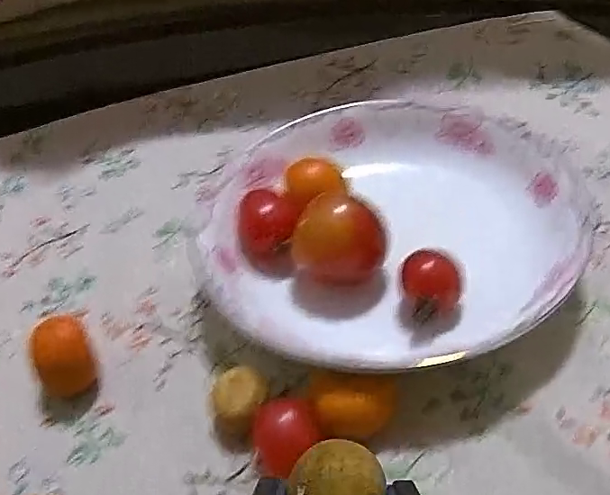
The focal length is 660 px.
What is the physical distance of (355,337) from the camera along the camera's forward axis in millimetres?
290

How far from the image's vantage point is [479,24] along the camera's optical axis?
422 mm

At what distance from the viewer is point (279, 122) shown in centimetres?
43.7

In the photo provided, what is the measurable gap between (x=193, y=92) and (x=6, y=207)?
0.148 meters

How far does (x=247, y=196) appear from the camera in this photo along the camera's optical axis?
33.1 cm

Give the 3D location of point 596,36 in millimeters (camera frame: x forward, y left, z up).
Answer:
(410, -193, 148)

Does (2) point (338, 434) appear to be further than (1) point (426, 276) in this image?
No

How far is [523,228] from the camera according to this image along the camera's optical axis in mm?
318

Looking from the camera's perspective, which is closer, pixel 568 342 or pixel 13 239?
pixel 568 342

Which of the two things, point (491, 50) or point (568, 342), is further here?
point (491, 50)

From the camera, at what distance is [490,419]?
0.849ft

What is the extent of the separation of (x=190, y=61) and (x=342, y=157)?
0.153m

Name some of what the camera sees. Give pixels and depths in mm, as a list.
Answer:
- shared plate (560,274): 273 mm

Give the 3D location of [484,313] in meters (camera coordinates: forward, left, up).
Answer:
(0.285, -0.078, -0.028)

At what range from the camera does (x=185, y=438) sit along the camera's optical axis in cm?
27.4

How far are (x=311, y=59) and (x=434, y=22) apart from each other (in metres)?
0.087

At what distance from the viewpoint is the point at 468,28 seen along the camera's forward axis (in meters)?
0.425

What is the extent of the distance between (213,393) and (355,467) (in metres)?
0.140
